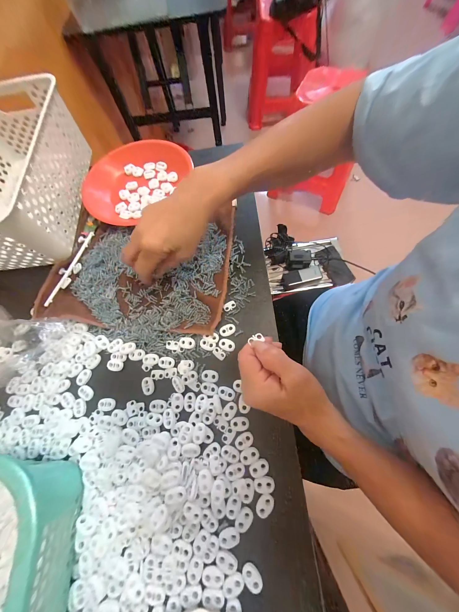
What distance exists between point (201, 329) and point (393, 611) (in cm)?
85.0

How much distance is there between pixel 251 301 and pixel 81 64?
109.1 centimetres

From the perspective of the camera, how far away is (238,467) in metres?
0.24

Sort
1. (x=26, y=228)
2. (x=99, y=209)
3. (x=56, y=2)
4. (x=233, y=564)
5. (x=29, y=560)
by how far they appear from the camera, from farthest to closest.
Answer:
(x=56, y=2), (x=99, y=209), (x=26, y=228), (x=233, y=564), (x=29, y=560)

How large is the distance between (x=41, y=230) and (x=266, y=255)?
0.65m

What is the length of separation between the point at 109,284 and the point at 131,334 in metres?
0.10

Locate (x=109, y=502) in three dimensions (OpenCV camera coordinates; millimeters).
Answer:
(-135, 221, 238)

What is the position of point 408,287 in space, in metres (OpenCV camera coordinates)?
(0.175, -0.018, 0.207)

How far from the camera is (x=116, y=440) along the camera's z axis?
25.6 cm

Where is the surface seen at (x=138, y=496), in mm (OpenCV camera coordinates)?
(-100, 209, 231)

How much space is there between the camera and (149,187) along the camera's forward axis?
0.39 m

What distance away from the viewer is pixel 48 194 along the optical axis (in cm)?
31.5

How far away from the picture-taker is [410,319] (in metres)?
0.20

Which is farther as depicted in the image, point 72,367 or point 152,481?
point 72,367

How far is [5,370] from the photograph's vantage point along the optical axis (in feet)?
0.99

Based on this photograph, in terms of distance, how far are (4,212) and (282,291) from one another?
2.467 ft

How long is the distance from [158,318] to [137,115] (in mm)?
1140

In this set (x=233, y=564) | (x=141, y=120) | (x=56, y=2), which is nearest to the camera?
(x=233, y=564)

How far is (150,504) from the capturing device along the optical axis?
0.23m

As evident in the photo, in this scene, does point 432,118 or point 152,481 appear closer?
point 432,118

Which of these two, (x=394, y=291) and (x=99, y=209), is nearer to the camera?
(x=394, y=291)

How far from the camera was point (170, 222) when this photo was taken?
240mm

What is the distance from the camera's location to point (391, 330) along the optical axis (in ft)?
0.73
